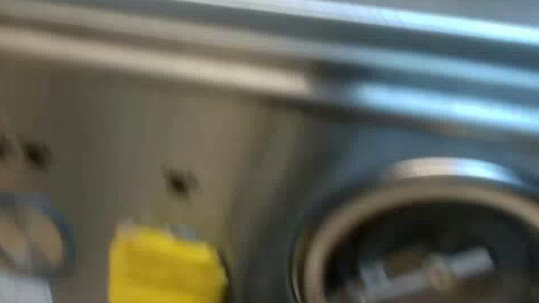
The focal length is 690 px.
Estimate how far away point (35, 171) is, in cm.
12.4
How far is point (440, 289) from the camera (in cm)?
11.6
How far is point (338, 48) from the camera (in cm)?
9.7
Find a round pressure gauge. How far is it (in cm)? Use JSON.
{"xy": [432, 280], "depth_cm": 11.6}
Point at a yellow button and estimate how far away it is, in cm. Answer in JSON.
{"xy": [165, 273], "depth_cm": 12.6}
